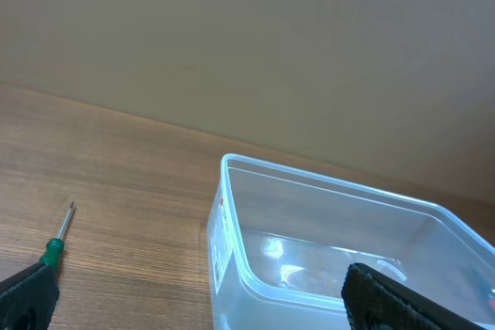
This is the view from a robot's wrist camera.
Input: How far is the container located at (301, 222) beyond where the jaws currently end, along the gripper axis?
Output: 24.6cm
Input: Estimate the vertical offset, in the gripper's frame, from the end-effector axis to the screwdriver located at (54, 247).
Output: down 11.2cm
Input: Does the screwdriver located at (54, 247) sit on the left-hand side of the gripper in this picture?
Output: yes
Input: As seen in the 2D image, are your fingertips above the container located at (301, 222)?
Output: no
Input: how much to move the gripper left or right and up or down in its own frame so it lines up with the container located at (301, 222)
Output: right 12.4cm, then down 15.6cm
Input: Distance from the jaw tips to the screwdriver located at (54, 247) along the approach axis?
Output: 14.5cm
